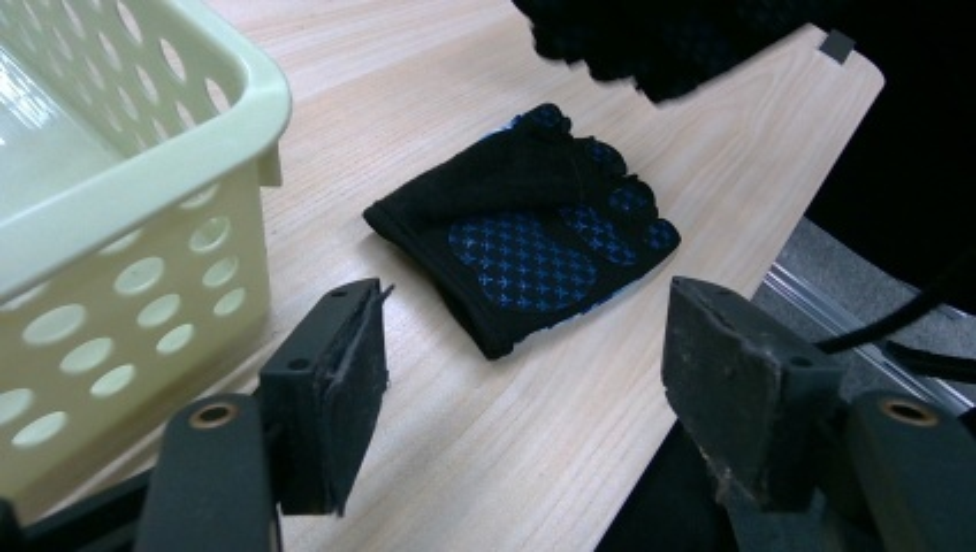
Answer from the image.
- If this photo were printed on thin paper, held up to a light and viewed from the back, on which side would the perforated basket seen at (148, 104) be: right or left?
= right
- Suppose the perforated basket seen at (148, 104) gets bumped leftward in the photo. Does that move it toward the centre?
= no
